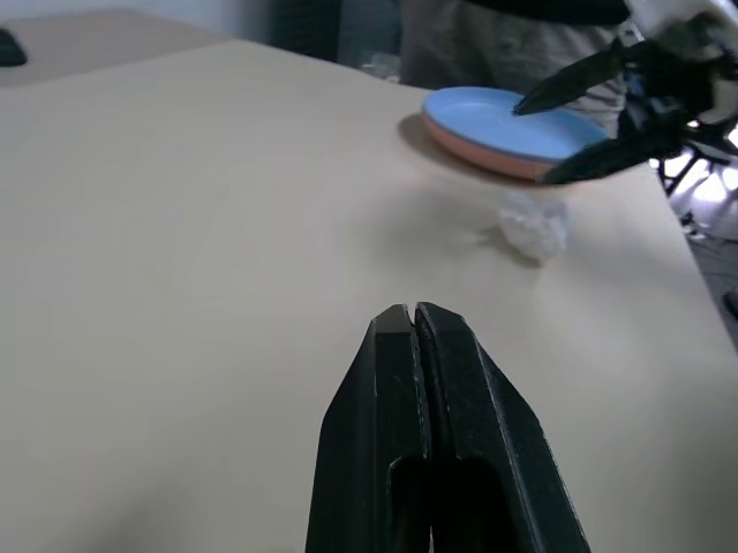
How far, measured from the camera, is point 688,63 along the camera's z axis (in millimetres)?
256

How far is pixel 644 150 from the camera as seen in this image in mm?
270

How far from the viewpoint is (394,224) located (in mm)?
312

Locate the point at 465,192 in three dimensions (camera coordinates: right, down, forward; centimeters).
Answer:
(7.7, -7.0, 37.0)

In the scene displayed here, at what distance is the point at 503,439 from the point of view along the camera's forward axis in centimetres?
6.0

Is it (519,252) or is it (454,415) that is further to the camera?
(519,252)

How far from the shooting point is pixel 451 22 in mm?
787

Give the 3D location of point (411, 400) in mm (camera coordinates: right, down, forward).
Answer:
(6, 17, 65)

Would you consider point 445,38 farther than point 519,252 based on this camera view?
Yes

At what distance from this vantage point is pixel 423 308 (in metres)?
0.086

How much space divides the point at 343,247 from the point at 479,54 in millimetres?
667

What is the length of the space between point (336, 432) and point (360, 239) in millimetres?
232

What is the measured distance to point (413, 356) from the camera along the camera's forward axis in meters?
0.074

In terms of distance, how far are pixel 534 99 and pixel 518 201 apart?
71 millimetres

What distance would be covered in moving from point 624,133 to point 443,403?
28.1cm

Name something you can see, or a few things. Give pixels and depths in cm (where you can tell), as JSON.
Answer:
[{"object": "blue plate", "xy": [507, 121]}, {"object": "pink plate", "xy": [484, 156], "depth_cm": 40.2}]

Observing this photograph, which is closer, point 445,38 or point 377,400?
point 377,400

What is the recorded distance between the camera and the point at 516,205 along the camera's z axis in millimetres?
315
